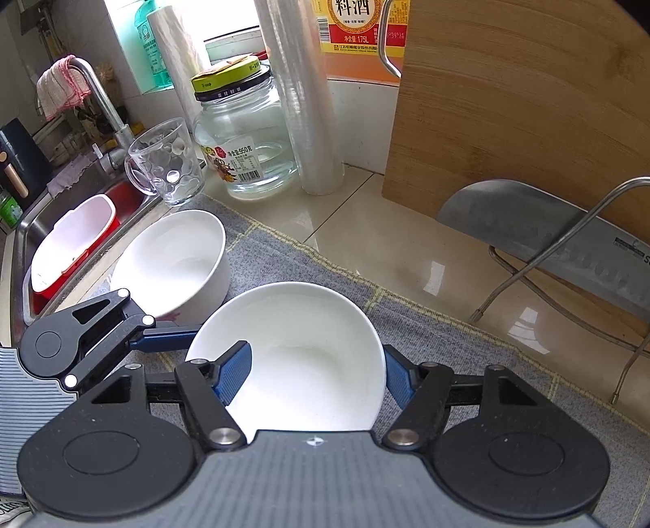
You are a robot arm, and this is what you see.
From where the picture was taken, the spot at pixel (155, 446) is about 1.9 inches away.
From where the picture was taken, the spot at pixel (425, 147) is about 6.7 inches away.
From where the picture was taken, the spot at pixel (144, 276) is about 9.5 inches away.
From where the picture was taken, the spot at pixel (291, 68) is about 8.2 inches away.
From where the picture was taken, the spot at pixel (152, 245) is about 9.8 inches away.
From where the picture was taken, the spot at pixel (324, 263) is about 9.7 inches away.
